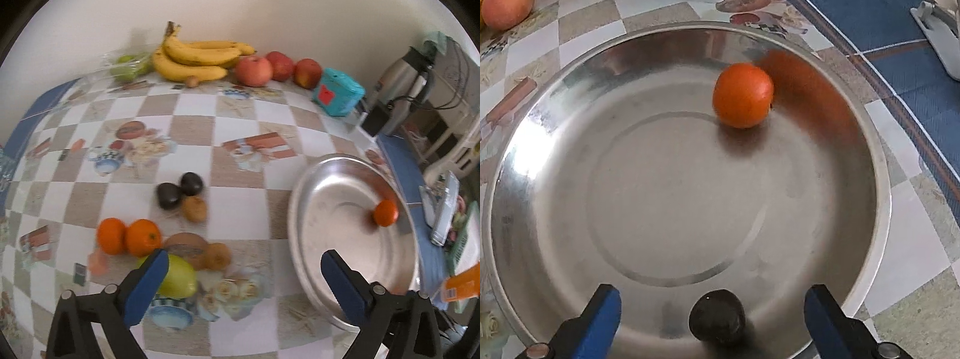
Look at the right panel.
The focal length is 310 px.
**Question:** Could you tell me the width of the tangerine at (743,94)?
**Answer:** Roughly 3.7 centimeters

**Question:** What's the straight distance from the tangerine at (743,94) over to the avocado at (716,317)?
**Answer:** Roughly 12.2 centimeters

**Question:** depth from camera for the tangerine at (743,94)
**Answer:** Roughly 17.0 centimeters

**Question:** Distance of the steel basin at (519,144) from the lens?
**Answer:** Roughly 17.8 centimeters

